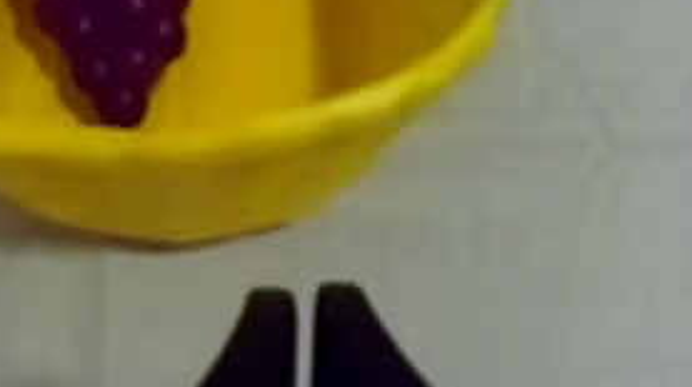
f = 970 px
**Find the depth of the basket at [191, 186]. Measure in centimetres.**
Approximately 26 centimetres

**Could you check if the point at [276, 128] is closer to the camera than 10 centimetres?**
No

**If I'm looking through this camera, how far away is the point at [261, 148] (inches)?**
Approximately 9 inches

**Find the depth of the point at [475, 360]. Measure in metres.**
Approximately 0.33 metres

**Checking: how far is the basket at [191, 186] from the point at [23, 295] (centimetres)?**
Approximately 11 centimetres

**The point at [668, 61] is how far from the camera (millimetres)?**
Approximately 382 millimetres

